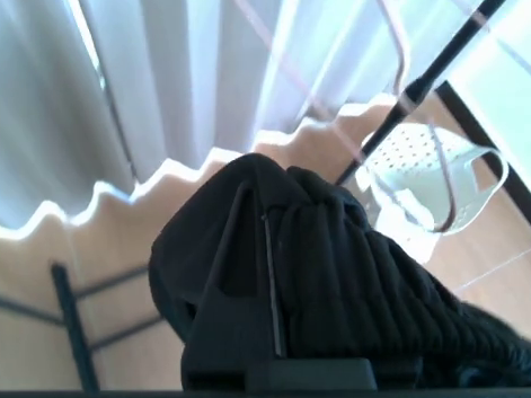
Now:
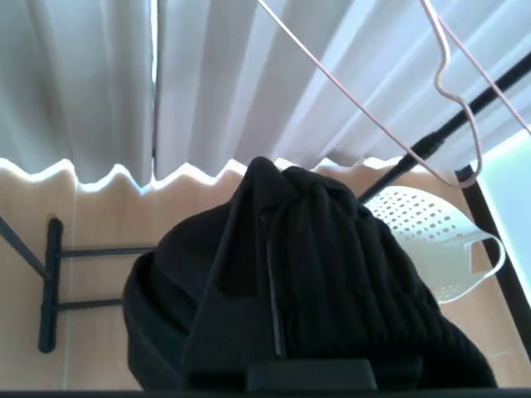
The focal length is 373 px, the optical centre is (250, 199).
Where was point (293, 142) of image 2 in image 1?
[269, 112]
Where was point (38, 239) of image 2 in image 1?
[47, 290]
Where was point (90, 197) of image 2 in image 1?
[83, 228]
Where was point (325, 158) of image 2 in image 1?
[304, 117]
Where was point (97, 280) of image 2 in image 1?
[118, 309]
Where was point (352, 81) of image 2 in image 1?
[310, 38]
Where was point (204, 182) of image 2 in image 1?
[190, 178]
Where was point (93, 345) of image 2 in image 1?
[136, 373]
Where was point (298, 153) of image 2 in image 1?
[276, 121]
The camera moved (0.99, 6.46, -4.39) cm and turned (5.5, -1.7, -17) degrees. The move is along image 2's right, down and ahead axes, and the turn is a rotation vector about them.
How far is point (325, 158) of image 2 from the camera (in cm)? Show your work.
In image 1: (304, 117)
Lens distortion: small
Corrected for the turn = (304, 117) rotated by (-5.5, 1.7, 17) degrees = (331, 174)
Parallax in y = 174 − 158 = 16 px
Pixels from centre = 174 − 199 = -25 px
Depth = (focal length × move down − pixels from centre × move ahead) / parallax = (373 × 6.46 − (-25) × (-4.39)) / 16 = (2409.58 − 109.75) / 16 = 2299.83 / 16 = 143.7 cm
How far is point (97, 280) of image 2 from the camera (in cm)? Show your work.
In image 1: (118, 309)
Lens distortion: small
Corrected for the turn = (118, 309) rotated by (-5.5, 1.7, 17) degrees = (95, 304)
Parallax in y = 304 − 280 = 24 px
Pixels from centre = 304 − 199 = 105 px
Depth = (focal length × move down − pixels from centre × move ahead) / parallax = (373 × 6.46 − 105 × (-4.39)) / 24 = (2409.58 − (-460.95)) / 24 = 2870.53 / 24 = 119.6 cm
